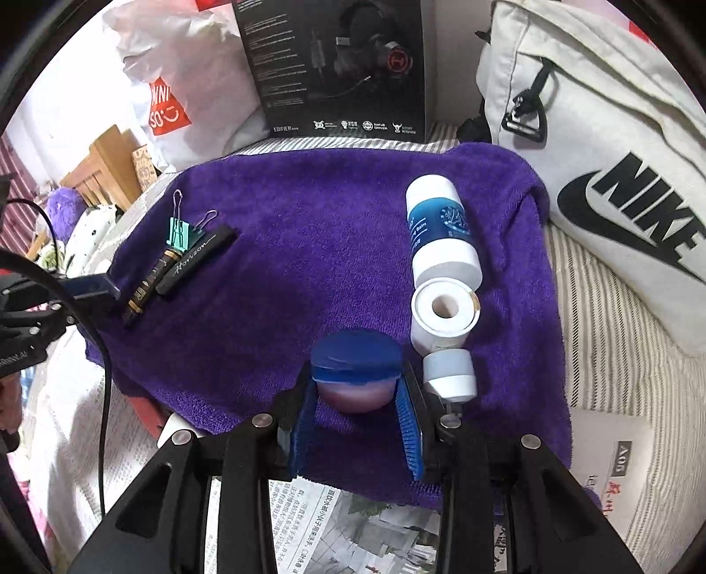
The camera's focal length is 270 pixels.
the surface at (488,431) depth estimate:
10.5 centimetres
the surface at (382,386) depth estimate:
9.6 centimetres
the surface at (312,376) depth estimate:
9.9 centimetres
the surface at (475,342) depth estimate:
13.1 centimetres
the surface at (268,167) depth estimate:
21.4 centimetres
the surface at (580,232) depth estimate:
14.8 centimetres
